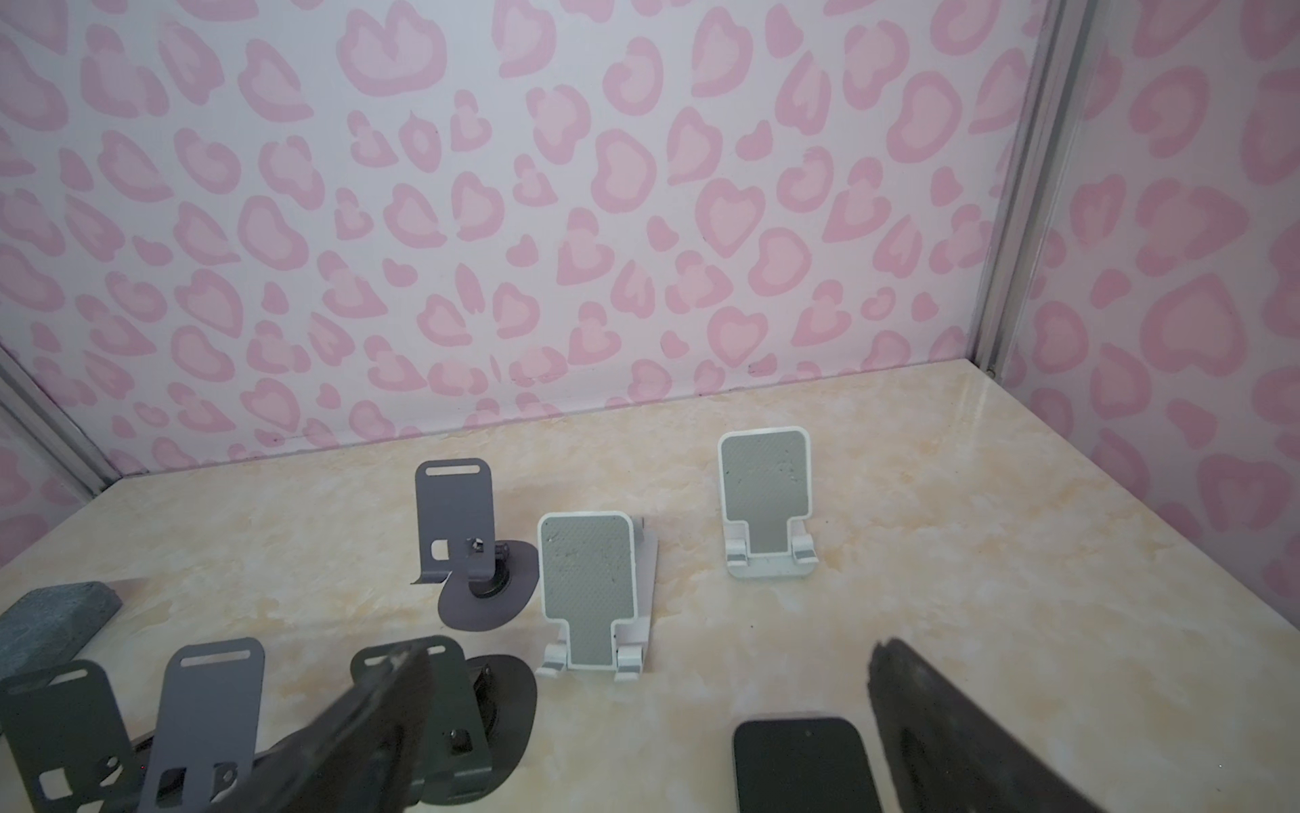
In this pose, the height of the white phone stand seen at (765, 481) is 9.4 centimeters.
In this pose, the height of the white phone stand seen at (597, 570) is 8.9 centimeters.
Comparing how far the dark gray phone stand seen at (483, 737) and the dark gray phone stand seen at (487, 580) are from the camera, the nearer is the dark gray phone stand seen at (483, 737).
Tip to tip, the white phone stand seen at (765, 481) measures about 10.7 centimeters.
